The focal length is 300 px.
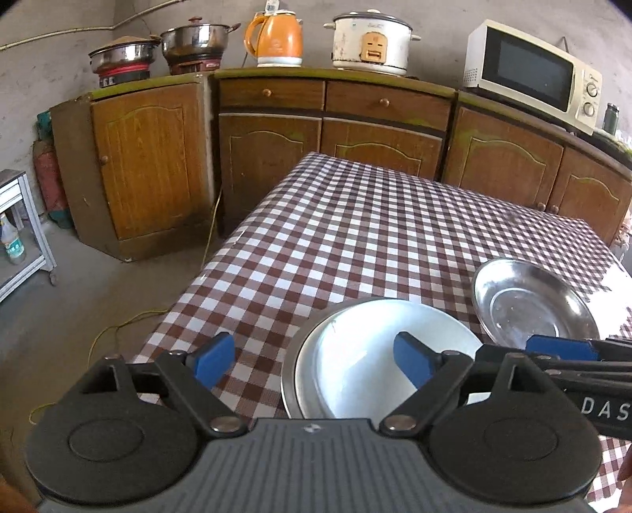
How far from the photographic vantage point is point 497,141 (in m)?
0.67

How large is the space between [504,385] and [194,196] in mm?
1110

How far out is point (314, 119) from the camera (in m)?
0.81

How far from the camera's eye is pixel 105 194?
82.6 cm

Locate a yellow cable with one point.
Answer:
(104, 331)

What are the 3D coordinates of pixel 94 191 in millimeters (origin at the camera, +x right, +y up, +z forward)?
(-827, 286, 845)

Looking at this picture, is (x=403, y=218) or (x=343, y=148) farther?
(x=343, y=148)

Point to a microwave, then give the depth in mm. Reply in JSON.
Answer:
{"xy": [529, 71], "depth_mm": 558}

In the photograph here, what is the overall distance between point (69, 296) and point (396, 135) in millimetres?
1298

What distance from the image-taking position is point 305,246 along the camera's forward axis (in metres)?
0.39

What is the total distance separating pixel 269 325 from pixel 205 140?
2.882ft

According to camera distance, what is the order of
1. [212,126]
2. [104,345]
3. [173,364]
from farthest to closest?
[212,126], [104,345], [173,364]

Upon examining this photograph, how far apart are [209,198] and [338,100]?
0.60 meters

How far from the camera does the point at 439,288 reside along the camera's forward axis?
35.3 cm

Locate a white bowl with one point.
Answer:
(375, 363)

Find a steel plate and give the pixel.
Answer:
[292, 367]

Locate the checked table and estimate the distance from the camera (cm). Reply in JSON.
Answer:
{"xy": [356, 237], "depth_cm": 42.6}

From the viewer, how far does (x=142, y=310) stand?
84.7 cm

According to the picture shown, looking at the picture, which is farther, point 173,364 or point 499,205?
point 499,205

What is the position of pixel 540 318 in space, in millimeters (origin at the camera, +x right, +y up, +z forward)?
(304, -69, 303)

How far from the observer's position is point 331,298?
0.32 meters

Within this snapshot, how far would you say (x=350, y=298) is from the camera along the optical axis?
12.78 inches
